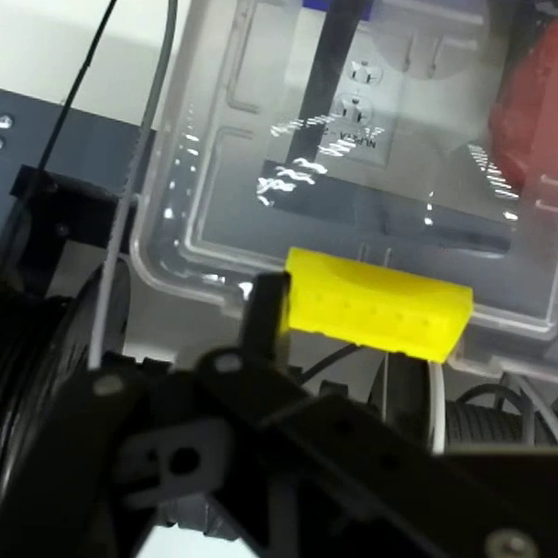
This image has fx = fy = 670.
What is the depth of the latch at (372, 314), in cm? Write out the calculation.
True span ~ 2.2 cm
Endpoints: (365, 346), (383, 268)
Span in pixels = sqrt((383 - 365)**2 + (346 - 268)**2) = 80 px
Distance from the camera = focal length * true span / span in pixels = 670 * 2.2 / 80 = 18.4 cm
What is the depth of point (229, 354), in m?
0.12
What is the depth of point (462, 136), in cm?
20.5
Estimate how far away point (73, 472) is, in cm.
8.8
